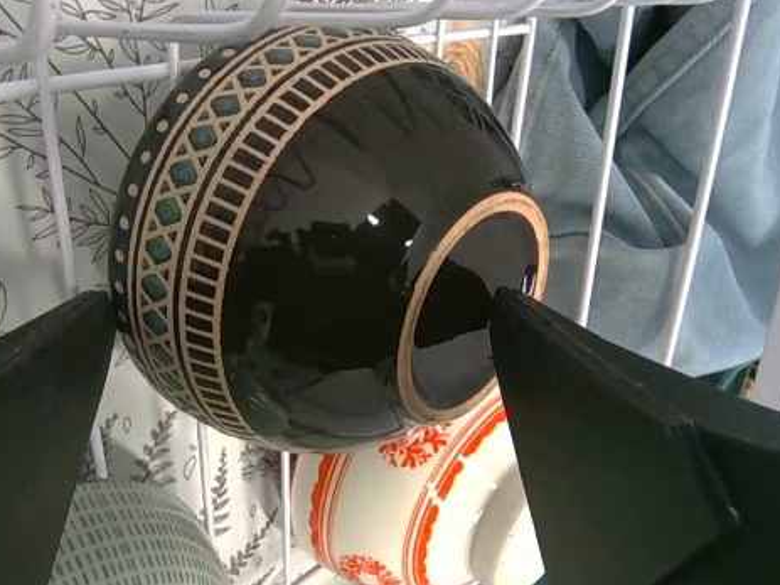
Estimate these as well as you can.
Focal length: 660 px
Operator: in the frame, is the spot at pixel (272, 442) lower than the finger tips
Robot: Yes
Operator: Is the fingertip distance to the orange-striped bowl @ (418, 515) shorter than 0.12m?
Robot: Yes
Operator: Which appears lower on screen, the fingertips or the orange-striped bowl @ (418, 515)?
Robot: The orange-striped bowl @ (418, 515)
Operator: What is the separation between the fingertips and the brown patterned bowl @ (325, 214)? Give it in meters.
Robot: 0.040
